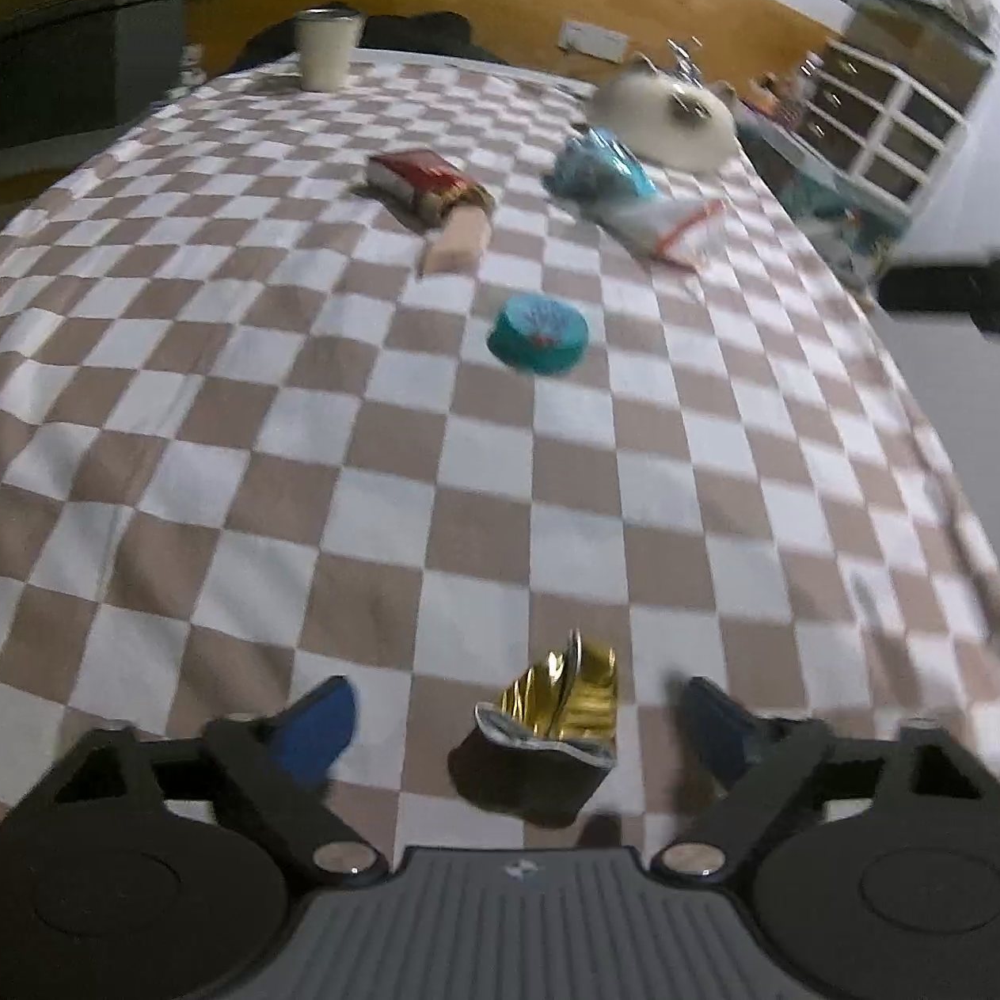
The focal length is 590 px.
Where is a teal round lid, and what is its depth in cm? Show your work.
Position in the image: (540, 333)
Edge pixels: (495, 321), (585, 348)
Apparent size = √((585 - 495)² + (348 - 321)²) = 94 px
True size ≈ 4.7 cm
Depth = focal length · true size / apparent size = 590 · 4.7 / 94 = 29.5 cm
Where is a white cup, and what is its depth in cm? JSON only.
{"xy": [324, 65], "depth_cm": 48.4}
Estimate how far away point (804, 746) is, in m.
0.086
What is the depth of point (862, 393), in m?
0.363
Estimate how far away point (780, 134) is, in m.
0.954
